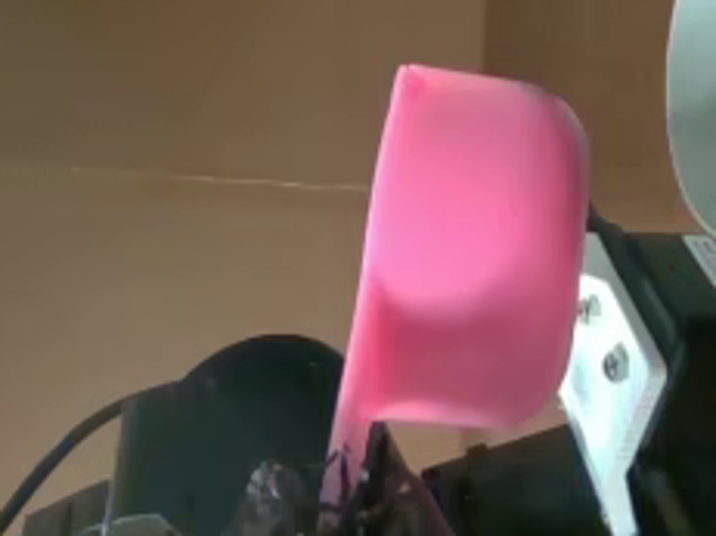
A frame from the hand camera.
(1) Of the spot at x=469, y=484 and the spot at x=113, y=311, which is a longer way from the camera?
1) the spot at x=469, y=484 2) the spot at x=113, y=311
Solution: 2)
(2) Which is farther from the spot the photo was taken from, the spot at x=38, y=190 or the spot at x=286, y=512?
1) the spot at x=286, y=512 2) the spot at x=38, y=190
Solution: 2)
(3) how far is the spot at x=234, y=147 from the spot at x=268, y=190 in real life
1) 6.1 centimeters 2) 2.8 centimeters
Solution: 1)
(4) What's the camera's distance to the spot at x=268, y=190?
1) 232.8 centimeters 2) 486.6 centimeters 3) 53.3 centimeters 4) 111.4 centimeters
Solution: 4)
(5) What is the depth value of the spot at x=234, y=147?
1) 51.5 centimeters 2) 24.0 centimeters 3) 110.8 centimeters
Solution: 3)
(6) What is the distance between the camera and the spot at x=172, y=54?
1) 397.7 centimeters 2) 258.7 centimeters 3) 109.5 centimeters 4) 168.4 centimeters
Solution: 3)
